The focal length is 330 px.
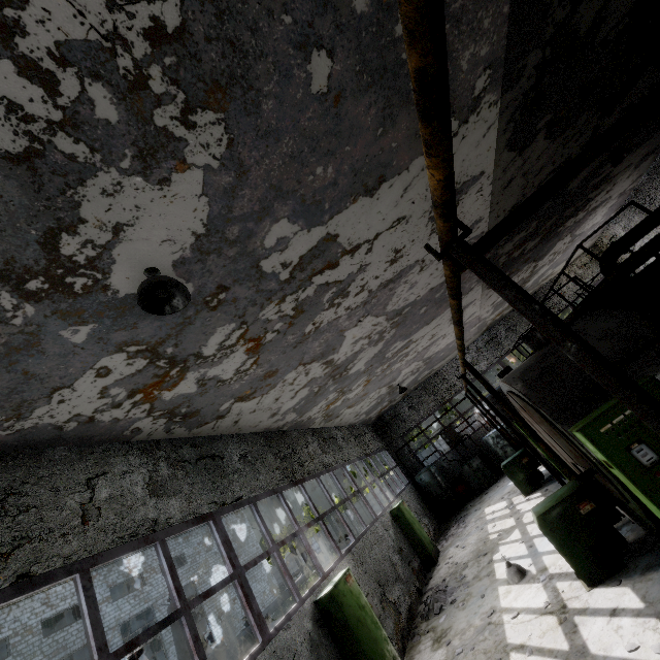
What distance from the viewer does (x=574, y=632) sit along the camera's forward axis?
546cm

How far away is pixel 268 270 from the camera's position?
5.16m

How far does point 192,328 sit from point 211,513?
429cm

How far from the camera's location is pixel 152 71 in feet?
8.63

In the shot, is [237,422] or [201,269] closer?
[201,269]

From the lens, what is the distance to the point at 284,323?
6.57 metres

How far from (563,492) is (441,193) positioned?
7.82 meters

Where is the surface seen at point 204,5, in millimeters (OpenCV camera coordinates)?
(-957, -2476, 2520)

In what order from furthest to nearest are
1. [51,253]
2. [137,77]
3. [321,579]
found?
[321,579], [51,253], [137,77]

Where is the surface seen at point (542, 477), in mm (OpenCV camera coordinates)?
(8480, 5893, 13141)

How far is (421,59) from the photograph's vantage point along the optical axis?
1085 mm

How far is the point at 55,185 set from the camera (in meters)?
2.81

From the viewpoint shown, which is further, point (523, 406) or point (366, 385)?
point (366, 385)

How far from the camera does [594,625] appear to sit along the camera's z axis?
5.32m

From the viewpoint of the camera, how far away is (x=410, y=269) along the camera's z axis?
8086 millimetres

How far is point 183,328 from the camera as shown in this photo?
5016 millimetres

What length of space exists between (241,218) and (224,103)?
128 centimetres

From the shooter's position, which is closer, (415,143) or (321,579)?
(415,143)

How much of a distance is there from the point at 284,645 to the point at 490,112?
10.0 m

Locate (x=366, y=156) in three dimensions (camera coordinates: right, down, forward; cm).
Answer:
(51, -240, 457)

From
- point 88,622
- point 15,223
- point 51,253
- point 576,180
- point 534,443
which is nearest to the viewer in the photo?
point 15,223

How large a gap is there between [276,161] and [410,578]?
13.8 metres

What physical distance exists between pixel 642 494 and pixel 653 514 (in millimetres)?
1209
